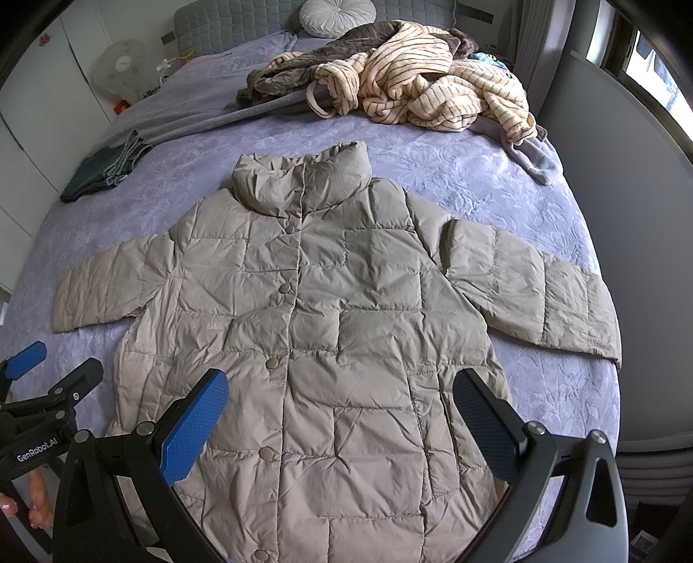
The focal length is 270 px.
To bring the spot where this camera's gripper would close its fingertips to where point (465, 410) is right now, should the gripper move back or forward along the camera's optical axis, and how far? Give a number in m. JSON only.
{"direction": "back", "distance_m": 0.035}

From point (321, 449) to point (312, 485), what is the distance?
0.041 m

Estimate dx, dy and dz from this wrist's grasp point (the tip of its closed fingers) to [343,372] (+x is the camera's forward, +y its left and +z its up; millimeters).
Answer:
(149, 0, -47)

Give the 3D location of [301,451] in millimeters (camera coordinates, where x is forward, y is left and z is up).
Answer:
(239, 41, -161)

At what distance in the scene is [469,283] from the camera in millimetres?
323

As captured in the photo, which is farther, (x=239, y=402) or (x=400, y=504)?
(x=239, y=402)

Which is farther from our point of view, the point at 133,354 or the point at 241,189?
the point at 241,189

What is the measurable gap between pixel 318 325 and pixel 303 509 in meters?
0.207

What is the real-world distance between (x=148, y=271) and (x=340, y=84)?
0.512 meters

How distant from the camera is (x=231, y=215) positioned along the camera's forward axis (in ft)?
1.266

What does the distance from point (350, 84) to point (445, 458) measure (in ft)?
2.112

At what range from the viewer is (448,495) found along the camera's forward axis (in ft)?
0.662

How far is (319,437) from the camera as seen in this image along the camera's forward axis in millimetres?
247

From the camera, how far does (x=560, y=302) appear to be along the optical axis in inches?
11.87

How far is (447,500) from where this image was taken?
19.9 centimetres

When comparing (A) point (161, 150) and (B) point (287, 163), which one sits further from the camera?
(A) point (161, 150)

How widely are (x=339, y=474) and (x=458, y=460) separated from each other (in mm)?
129

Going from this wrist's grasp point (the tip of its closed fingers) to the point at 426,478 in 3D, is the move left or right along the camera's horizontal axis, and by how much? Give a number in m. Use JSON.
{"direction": "right", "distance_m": 0.086}

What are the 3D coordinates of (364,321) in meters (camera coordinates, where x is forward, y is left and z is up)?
(0.305, -0.026, -0.031)

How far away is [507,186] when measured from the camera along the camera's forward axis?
1.370 feet

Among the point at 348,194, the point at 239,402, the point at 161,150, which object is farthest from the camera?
the point at 161,150

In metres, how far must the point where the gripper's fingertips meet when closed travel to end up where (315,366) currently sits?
0.164

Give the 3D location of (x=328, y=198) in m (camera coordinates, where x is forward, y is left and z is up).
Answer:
(0.380, 0.021, 0.143)

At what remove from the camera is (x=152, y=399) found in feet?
0.895

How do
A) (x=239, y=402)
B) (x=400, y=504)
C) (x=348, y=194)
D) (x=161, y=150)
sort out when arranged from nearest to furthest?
(x=400, y=504)
(x=239, y=402)
(x=348, y=194)
(x=161, y=150)

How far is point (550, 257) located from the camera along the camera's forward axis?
0.340 m

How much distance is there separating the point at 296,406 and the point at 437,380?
15.8cm
